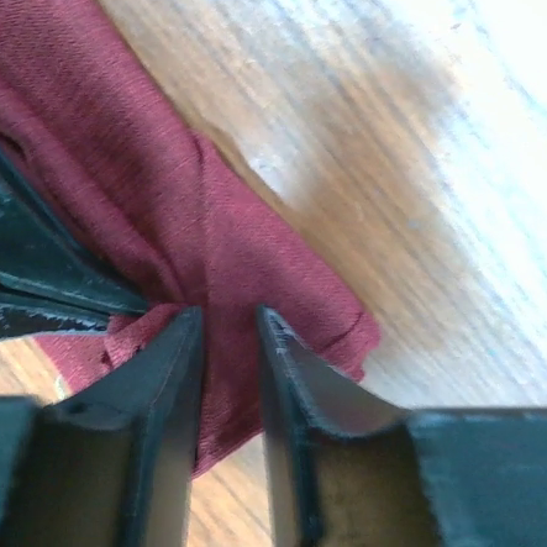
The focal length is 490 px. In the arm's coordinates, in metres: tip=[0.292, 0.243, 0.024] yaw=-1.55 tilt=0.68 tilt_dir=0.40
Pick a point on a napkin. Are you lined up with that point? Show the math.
Napkin: pixel (233, 238)
Going straight down, the gripper lands at: (226, 316)
Gap right in the picture ≈ 0.000 m
Gap up in the picture ≈ 0.024 m
Picture right, in the arm's axes = (cos(yaw), sin(yaw)) = (cos(-1.55), sin(-1.55)) = (0.021, -1.000)
Picture up, in the arm's axes = (-sin(yaw), cos(yaw)) = (1.000, 0.021)
Move = gap right · picture right + gap up · picture up = 0.000 · (0.021, -1.000) + 0.024 · (1.000, 0.021) = (0.024, 0.001) m
Target = tip + move = (0.292, 0.243) + (0.024, 0.001) = (0.316, 0.244) m
Distance to move = √(0.024² + 0.001²) = 0.024 m
Lined up (within 0.02 m)? 0.024 ≥ 0.02, so no
